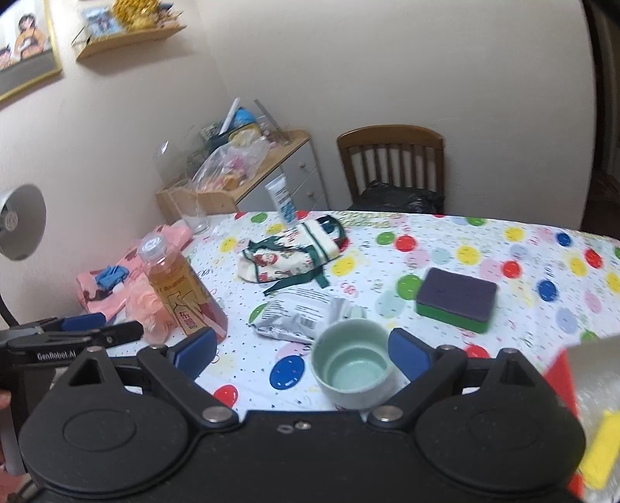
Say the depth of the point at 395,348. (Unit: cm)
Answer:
approximately 13.3 centimetres
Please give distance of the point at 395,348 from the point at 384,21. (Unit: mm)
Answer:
approximately 1093 millimetres
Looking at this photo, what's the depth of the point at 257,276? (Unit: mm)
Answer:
approximately 491 millimetres
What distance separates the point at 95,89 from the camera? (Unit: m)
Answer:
approximately 0.590 metres
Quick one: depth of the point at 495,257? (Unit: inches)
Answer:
approximately 15.0 inches
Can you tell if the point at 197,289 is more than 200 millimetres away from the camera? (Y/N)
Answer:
Y
